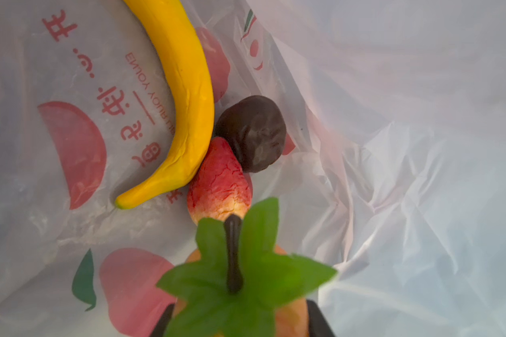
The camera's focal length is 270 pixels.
> Which side of the small dark round fruit located at 250,131 is the midpoint between the long yellow banana located at 173,66 and the small dark round fruit located at 250,131, left or right?
left
> A graduated filter darkens the photo progressively toward its top edge. Which of the long yellow banana located at 173,66 or the small dark round fruit located at 250,131 gets darkened more?
the long yellow banana
> To crop the long yellow banana located at 173,66 out of this picture while leaving the small dark round fruit located at 250,131 in, which edge, left or right, should the crop come from?
left
